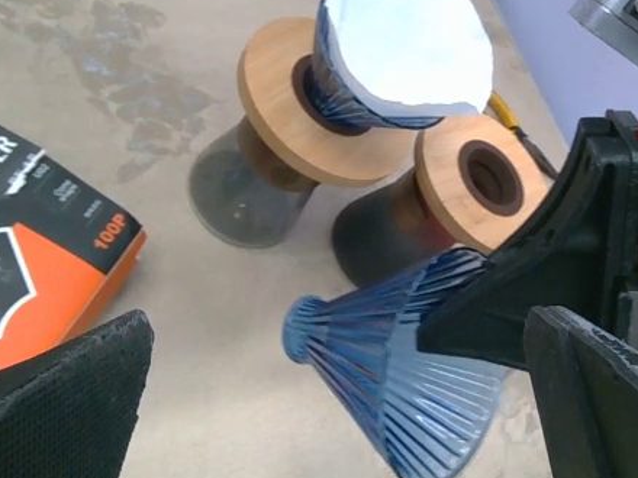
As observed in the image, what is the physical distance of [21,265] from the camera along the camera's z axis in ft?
1.113

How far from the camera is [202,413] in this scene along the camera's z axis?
0.410m

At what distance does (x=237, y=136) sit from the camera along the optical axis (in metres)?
0.422

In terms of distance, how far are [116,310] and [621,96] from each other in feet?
2.210

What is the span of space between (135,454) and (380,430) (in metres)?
0.199

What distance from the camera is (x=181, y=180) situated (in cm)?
47.5

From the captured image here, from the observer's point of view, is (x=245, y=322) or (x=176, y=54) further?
(x=176, y=54)

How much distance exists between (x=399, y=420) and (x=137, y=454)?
0.203 metres

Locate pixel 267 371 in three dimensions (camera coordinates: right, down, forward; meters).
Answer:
(-0.034, 0.092, 0.444)

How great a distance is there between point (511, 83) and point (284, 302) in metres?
0.480

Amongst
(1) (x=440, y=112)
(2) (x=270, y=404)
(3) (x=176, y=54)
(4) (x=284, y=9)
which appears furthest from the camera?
(4) (x=284, y=9)

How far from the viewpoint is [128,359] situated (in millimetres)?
136

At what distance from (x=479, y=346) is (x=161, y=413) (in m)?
0.226

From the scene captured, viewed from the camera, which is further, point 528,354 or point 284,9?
point 284,9

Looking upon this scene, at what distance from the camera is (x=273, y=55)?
370 mm

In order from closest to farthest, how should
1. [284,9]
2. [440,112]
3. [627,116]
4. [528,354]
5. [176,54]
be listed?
[528,354], [627,116], [440,112], [176,54], [284,9]

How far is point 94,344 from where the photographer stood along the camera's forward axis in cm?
12.0

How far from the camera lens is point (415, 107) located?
12.04 inches

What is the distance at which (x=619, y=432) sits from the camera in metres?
0.095

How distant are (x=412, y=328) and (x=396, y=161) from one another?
0.158 meters

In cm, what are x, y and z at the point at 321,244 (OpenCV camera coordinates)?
(0.3, 0.4, 51.4)

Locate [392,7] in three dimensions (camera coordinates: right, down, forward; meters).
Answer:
(0.039, -0.123, 0.323)

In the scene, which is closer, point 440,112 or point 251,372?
point 440,112
